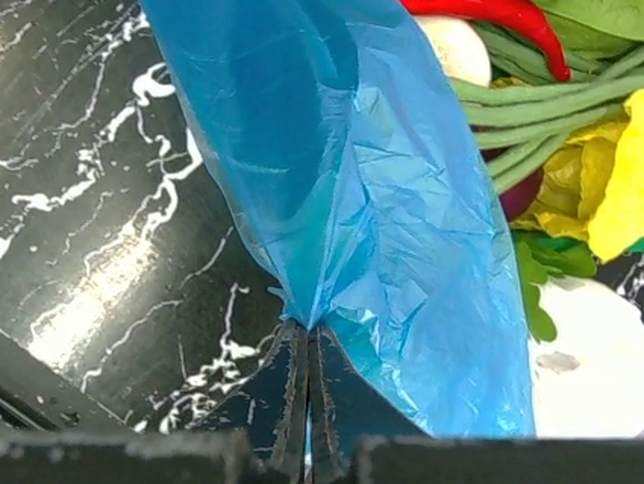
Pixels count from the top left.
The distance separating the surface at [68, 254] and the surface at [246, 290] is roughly 118mm.
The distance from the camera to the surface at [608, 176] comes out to 375mm.
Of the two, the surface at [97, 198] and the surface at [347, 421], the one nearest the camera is the surface at [347, 421].
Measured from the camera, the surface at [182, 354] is 405mm away.
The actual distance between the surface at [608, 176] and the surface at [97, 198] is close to 326mm.
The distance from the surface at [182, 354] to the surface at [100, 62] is 198mm.
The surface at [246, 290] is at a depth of 412mm.
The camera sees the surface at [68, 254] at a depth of 381mm.
